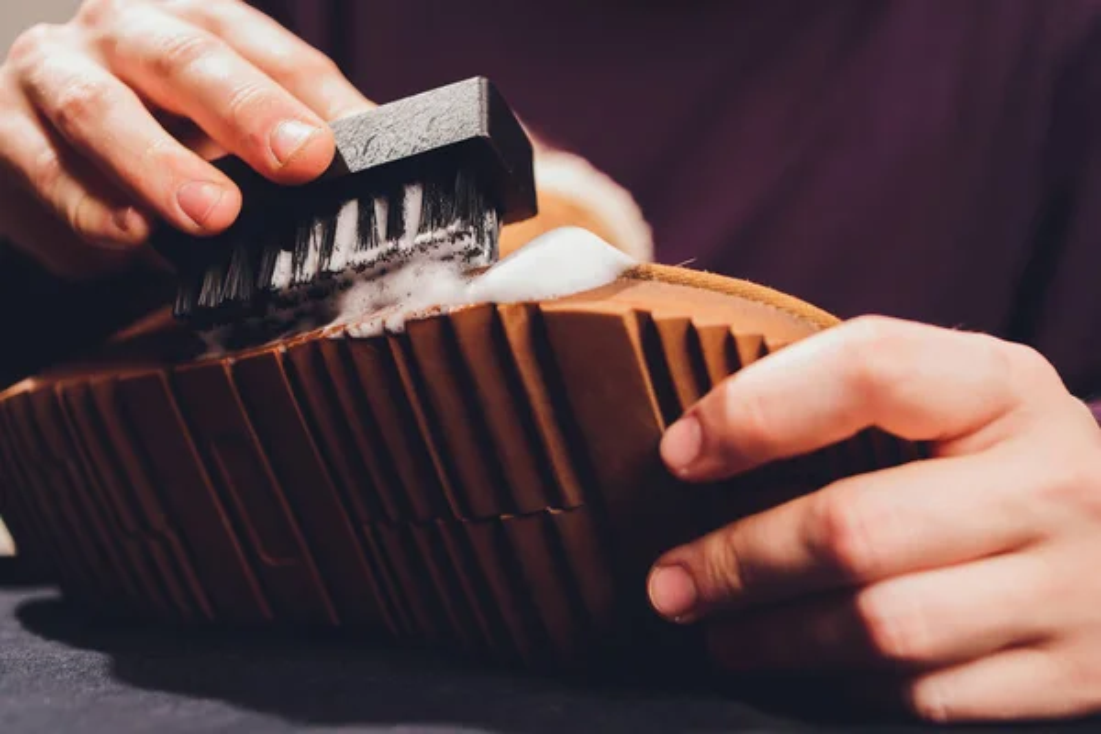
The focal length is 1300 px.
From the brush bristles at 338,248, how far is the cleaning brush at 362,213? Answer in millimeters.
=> 11 mm
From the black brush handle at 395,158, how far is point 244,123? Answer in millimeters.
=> 33 mm
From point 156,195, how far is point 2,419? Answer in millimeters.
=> 71 mm
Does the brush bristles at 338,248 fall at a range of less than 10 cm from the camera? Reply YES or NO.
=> NO
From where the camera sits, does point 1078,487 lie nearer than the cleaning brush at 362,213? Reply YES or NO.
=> YES
